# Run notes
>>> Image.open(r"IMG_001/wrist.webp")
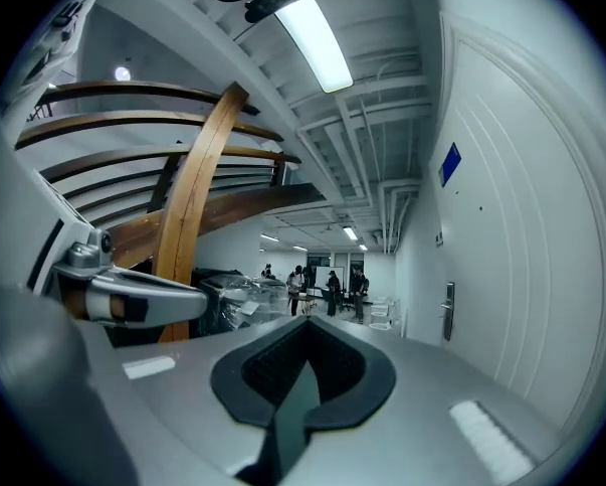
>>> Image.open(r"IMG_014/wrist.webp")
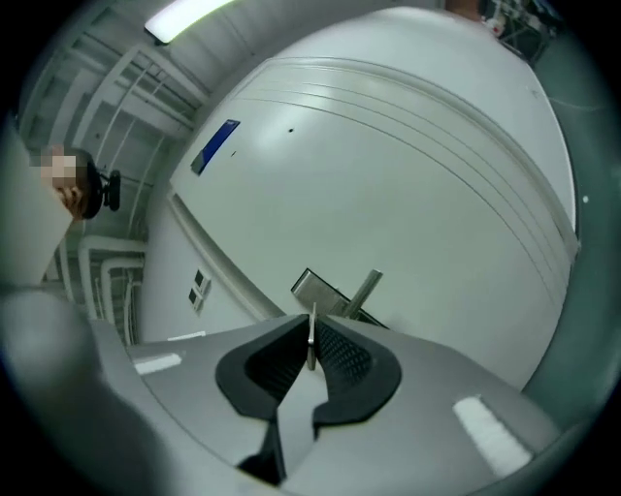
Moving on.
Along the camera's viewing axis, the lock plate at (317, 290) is 0.323 metres out.
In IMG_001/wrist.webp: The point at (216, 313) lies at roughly 0.874 metres from the camera.
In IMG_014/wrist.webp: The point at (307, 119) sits 0.384 metres from the camera.
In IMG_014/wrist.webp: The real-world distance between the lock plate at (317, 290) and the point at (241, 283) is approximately 0.272 metres.
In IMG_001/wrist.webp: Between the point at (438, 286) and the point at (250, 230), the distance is 2.669 metres.
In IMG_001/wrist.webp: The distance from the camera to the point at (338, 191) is 2.031 metres.
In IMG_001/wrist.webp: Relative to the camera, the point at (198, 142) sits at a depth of 0.553 metres.
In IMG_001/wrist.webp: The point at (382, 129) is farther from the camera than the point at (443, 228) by 0.261 metres.
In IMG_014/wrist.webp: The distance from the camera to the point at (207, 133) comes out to 0.503 metres.
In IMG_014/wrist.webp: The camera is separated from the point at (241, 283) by 0.438 metres.
